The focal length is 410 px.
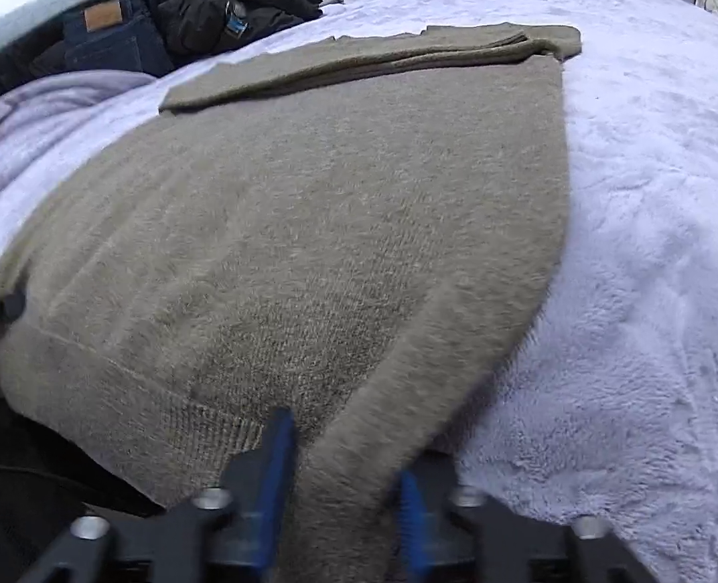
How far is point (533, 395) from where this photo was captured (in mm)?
97

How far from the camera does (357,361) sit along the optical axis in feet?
0.366

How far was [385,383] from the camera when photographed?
104 mm

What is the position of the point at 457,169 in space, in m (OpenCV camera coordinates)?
(0.038, -0.047, 0.151)

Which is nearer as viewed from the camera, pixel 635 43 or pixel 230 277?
pixel 230 277

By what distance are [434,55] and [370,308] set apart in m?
0.247

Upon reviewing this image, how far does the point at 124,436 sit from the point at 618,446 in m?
0.164

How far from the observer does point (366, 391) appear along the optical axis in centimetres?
10.5

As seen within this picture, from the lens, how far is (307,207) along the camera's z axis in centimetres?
16.0

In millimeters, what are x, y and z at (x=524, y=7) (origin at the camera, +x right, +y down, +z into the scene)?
(260, -441, 487)

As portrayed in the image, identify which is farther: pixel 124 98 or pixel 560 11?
pixel 124 98

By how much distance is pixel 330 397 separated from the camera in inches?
4.30

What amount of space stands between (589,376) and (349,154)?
0.139 metres

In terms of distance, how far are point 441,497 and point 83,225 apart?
0.259m

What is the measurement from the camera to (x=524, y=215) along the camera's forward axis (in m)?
0.125

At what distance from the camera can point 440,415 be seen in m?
0.097

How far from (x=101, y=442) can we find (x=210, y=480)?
0.222ft

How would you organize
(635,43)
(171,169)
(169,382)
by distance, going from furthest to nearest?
(635,43)
(171,169)
(169,382)

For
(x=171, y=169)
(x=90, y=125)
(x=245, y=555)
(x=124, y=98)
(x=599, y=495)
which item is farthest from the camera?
(x=124, y=98)

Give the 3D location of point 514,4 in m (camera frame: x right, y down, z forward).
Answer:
(0.267, -0.486, 0.533)

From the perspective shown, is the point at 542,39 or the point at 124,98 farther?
the point at 124,98

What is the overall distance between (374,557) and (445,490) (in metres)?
0.030

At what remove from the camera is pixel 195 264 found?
0.506ft
